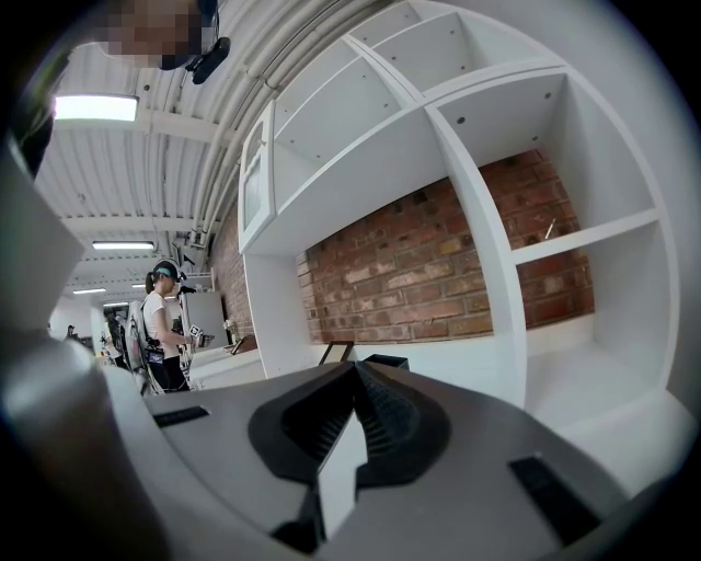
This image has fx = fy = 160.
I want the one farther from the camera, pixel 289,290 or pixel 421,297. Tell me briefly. Pixel 289,290, it's more distant.
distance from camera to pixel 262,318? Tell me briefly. About 571 millimetres from the camera.
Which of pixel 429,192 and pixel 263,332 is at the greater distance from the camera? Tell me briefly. Pixel 263,332 is further away.
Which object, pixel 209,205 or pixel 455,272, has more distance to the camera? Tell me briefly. Pixel 209,205 is more distant.
